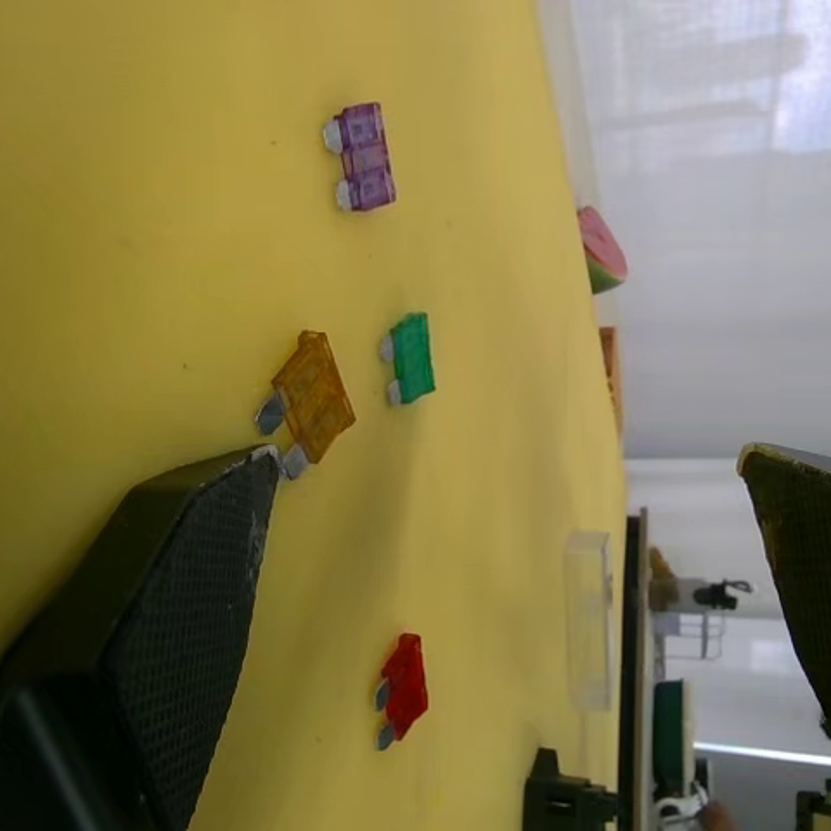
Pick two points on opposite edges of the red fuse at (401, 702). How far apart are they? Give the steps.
Real span ≈ 2.1 cm
Endpoints: (398, 638), (403, 738)
Apparent span = √((403 − 398)² + (738 − 638)²) = 100 px
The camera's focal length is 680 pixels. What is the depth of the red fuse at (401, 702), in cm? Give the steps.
Depth = focal length × real span ÷ apparent span = 680 × 2.1 ÷ 100 = 14.3 cm
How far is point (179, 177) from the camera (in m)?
0.09
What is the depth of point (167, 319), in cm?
8.5
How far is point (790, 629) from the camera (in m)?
0.09
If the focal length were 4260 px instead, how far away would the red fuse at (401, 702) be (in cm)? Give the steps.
Depth = focal length × real span ÷ apparent span = 4260 × 2.1 ÷ 100 = 89.5 cm
